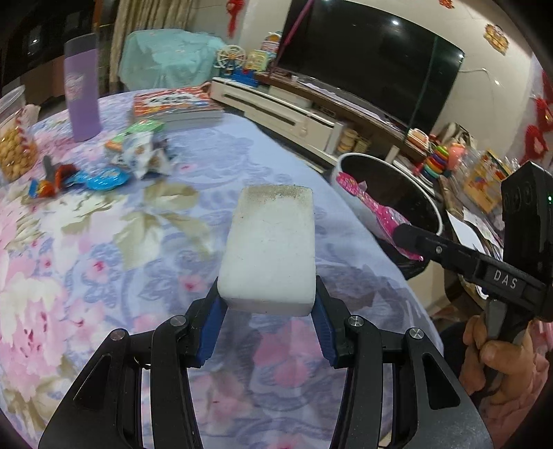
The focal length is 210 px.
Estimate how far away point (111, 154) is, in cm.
21.3
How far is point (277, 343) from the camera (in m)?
0.14
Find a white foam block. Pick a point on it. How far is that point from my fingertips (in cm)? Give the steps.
Where the fingertips would meet: pixel (265, 282), depth ≈ 13.1 cm
White foam block: pixel (268, 265), depth ≈ 9.9 cm
Ahead = object depth - fingertip depth = 9.9 - 13.1 = -3.2 cm
Right of the fingertips ≈ 0.1 cm
Down from the fingertips ≈ -1.7 cm
Distance = √(ahead² + right² + down²) = √((-3.2)² + 0.1² + (-1.7)²) = 3.6 cm
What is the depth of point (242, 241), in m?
0.11
